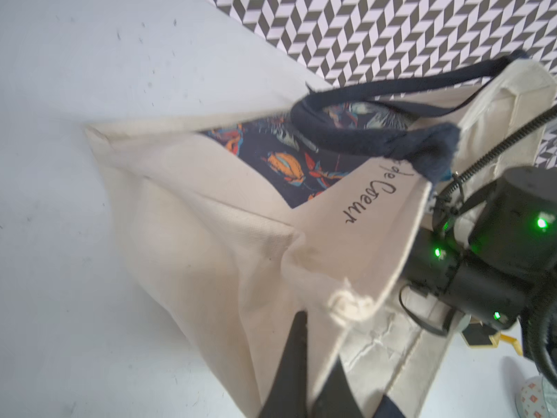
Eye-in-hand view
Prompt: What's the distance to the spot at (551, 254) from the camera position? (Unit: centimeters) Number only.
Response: 16

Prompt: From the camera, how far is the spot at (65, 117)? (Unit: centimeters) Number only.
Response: 25

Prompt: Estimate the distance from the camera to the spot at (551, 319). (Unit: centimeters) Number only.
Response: 16

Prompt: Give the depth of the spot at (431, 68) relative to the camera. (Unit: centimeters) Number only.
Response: 54

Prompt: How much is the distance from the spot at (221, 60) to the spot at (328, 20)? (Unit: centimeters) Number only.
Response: 23

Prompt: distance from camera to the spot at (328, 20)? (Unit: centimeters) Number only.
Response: 47

